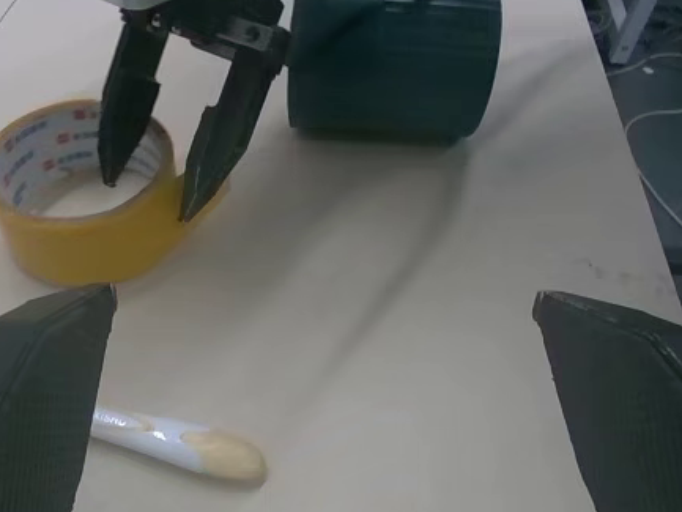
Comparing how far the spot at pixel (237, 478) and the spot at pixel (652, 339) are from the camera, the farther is the spot at pixel (237, 478).
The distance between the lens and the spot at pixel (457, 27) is 301 mm.
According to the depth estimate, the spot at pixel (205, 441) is 231 mm from the camera.
